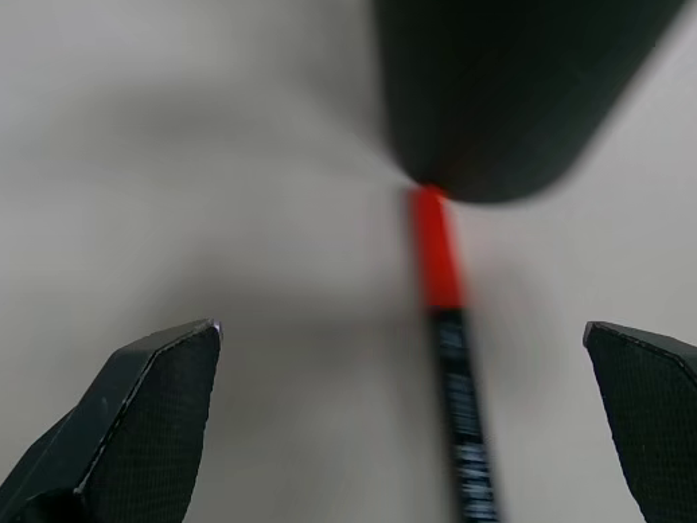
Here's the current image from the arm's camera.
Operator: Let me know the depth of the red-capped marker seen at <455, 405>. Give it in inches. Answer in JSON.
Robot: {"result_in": 5.0}
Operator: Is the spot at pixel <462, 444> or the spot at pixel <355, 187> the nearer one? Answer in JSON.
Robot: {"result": "spot at pixel <462, 444>"}
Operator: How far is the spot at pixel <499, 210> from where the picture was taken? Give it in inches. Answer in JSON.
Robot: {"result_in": 5.9}
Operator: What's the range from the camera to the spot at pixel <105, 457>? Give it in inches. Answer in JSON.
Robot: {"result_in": 2.3}
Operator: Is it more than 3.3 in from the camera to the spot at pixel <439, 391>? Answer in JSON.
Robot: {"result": true}
